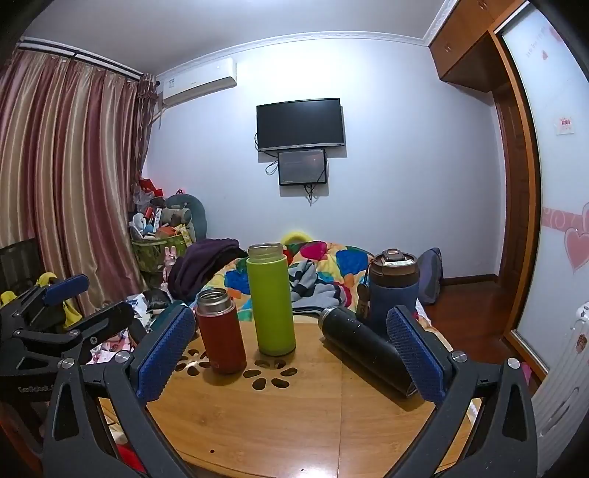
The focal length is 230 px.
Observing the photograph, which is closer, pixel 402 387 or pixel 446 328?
pixel 402 387

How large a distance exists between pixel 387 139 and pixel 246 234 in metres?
1.553

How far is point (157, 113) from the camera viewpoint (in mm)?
1965

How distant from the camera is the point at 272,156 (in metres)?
1.908

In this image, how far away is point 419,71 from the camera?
1.461m

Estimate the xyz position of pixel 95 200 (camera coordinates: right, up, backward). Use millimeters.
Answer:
(-1637, 372, -1375)

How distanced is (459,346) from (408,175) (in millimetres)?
1450

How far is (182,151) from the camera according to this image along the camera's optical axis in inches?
79.53

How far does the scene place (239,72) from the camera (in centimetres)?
175.3

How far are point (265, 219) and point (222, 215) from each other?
1.388ft

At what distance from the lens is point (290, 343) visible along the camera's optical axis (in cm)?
35.1

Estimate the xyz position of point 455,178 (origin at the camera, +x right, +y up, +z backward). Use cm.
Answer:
(156.8, 62.1, -165.2)

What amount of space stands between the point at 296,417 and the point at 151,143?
2.775 meters

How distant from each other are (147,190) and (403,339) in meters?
2.498

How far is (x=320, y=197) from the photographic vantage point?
1925 millimetres

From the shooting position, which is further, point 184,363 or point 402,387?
point 184,363

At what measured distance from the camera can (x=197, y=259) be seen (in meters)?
1.024

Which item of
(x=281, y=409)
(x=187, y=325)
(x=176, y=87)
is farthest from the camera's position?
(x=176, y=87)

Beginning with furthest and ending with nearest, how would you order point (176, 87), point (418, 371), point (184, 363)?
point (176, 87) → point (184, 363) → point (418, 371)

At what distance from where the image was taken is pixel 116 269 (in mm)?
1545

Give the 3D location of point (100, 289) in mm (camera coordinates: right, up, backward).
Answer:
(-1553, -375, -1372)

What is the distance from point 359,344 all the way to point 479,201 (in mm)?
2320

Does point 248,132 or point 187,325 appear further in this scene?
point 248,132
